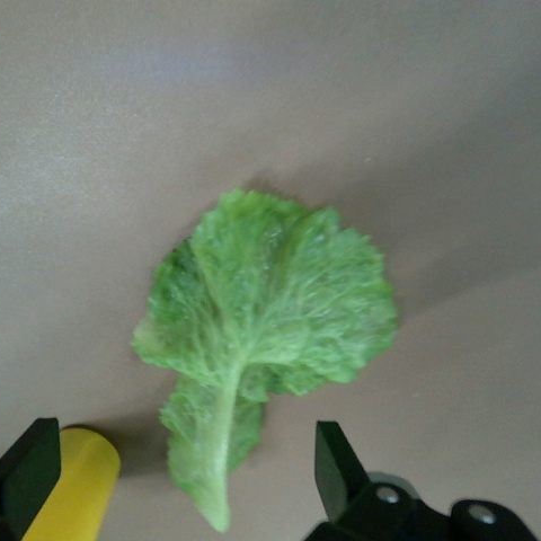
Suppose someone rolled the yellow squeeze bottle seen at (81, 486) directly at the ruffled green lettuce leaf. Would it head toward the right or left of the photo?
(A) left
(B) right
(B) right
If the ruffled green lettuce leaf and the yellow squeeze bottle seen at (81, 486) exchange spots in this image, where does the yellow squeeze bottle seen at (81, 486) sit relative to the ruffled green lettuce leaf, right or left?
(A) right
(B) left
(A) right
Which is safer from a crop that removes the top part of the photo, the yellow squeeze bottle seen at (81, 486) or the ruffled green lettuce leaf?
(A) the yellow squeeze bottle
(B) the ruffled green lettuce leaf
(A) the yellow squeeze bottle
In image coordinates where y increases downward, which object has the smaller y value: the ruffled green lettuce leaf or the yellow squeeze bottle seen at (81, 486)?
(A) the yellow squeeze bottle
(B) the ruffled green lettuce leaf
(B) the ruffled green lettuce leaf
